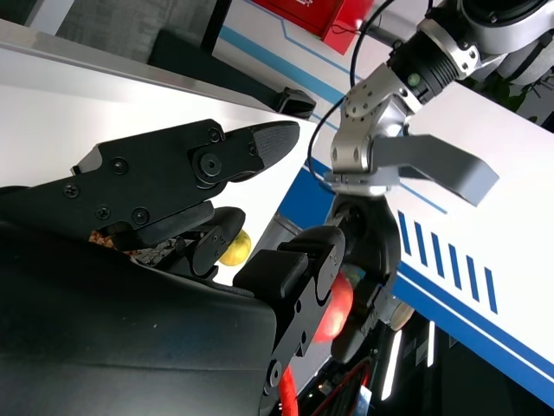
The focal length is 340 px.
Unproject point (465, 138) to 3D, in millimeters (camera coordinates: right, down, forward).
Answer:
(415, -161, 756)

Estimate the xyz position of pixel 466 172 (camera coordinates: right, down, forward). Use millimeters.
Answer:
(138, -28, 251)

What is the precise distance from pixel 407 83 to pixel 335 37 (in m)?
0.599

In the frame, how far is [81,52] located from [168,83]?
0.213 feet

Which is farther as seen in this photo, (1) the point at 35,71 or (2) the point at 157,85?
(2) the point at 157,85

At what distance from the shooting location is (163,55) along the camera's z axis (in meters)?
0.928

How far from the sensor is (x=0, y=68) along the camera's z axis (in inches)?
6.48

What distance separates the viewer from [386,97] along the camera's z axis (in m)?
0.318

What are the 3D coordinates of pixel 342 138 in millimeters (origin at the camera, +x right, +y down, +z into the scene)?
(63, -72, 341)

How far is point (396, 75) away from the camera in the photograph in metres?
0.312

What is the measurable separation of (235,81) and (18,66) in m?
0.748

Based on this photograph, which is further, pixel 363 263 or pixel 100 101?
pixel 363 263

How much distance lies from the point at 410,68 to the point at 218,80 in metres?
0.681

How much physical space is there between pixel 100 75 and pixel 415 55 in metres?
0.254

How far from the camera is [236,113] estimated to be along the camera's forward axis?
374mm

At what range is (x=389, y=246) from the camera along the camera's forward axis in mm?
347

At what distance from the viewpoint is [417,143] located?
28.4 centimetres

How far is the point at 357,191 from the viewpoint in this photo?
1.120ft

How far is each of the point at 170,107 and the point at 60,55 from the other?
0.093m

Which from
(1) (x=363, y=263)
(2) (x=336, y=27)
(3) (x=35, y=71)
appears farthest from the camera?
(2) (x=336, y=27)

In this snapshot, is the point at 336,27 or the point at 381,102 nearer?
the point at 381,102

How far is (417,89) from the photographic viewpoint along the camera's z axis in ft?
1.010

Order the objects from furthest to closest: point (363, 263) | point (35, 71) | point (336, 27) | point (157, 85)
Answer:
point (336, 27)
point (363, 263)
point (157, 85)
point (35, 71)
